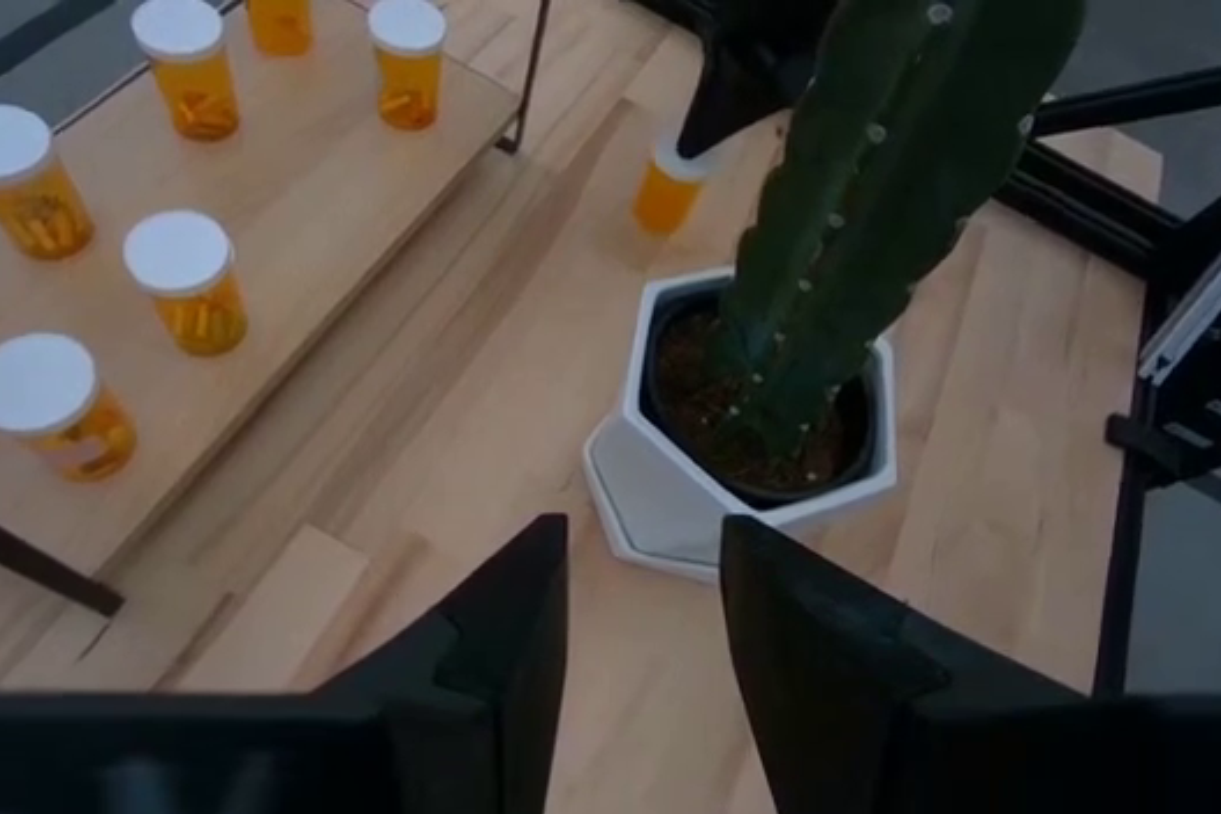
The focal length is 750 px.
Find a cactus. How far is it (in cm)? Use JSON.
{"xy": [934, 77], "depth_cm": 19.2}
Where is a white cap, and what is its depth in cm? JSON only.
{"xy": [33, 383], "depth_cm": 30.3}
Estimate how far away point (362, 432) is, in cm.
44.1
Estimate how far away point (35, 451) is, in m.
0.32
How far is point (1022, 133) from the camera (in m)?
0.20
